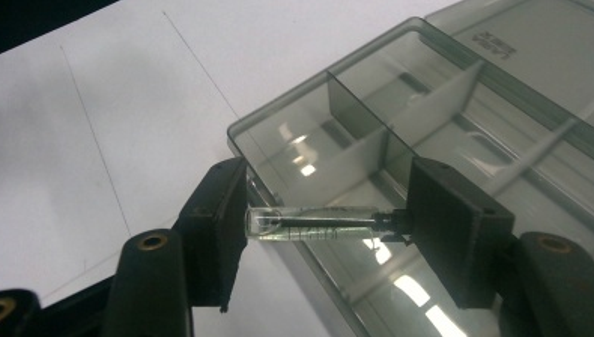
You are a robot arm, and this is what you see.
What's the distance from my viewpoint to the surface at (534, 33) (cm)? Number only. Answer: 21.8
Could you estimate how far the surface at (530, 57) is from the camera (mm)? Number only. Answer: 209
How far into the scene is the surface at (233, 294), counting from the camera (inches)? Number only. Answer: 6.6
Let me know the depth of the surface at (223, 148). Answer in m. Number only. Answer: 0.212
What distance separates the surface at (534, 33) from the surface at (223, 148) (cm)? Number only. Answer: 22.1
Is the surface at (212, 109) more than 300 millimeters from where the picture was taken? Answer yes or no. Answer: no
